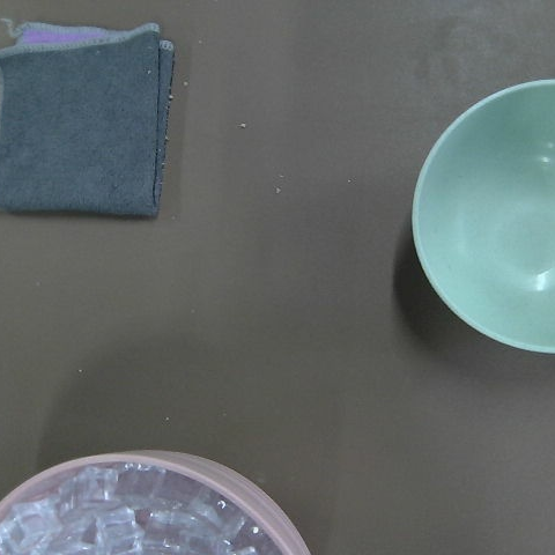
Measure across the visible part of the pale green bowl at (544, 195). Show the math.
Real span ≈ 13.4 cm
Edge pixels: (541, 81), (541, 350)
Span in pixels = 350 - 81 = 269 px
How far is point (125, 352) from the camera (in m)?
0.36
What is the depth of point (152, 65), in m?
0.35
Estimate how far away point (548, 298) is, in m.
0.30
